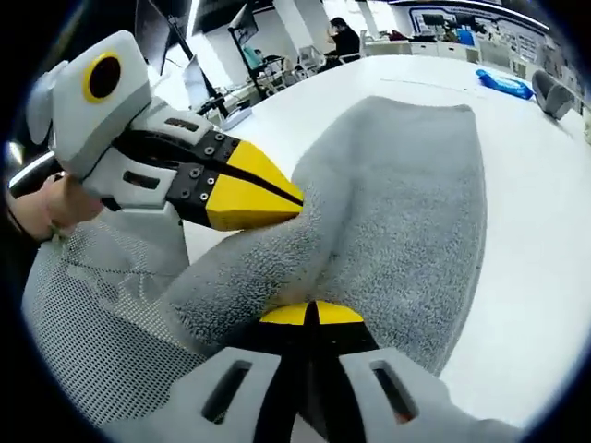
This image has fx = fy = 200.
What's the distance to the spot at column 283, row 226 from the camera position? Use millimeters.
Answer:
Approximately 102 mm.
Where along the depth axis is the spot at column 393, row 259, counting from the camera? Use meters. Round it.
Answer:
Estimated at 0.12 m.
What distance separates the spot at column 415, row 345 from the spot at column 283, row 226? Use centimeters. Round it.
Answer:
About 10 cm, straight-line.
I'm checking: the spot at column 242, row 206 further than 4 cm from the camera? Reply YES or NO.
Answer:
YES
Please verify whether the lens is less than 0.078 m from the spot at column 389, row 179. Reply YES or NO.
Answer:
NO
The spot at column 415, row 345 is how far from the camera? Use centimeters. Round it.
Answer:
That's 8 cm.
